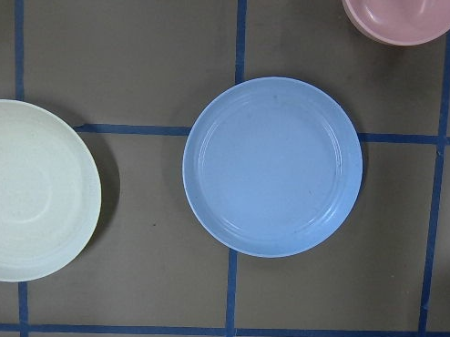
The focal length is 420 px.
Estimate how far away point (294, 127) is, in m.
0.49
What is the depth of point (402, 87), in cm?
49.1
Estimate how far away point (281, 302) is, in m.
0.52
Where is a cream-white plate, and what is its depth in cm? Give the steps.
Pixel: (18, 182)
Edge pixels: (18, 101), (18, 280)
Span in the image = 280 - 101 = 179 px
Real span ≈ 20.1 cm
Distance from the camera = focal length × real span / span in the image = 420 × 20.1 / 179 = 47.2 cm
